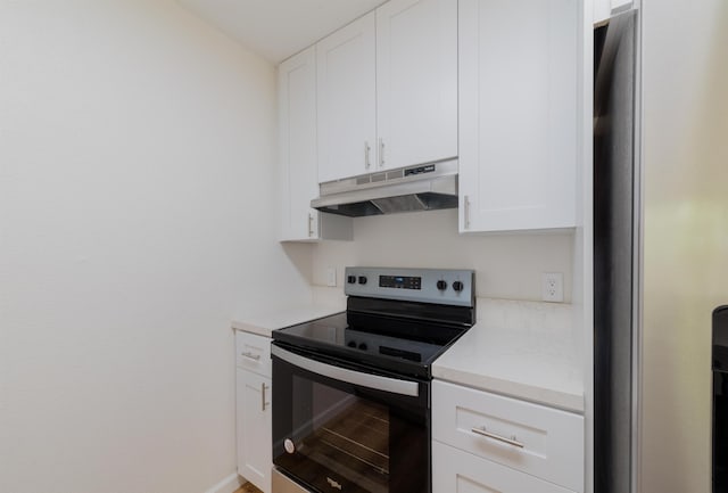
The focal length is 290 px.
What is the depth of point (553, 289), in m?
1.27
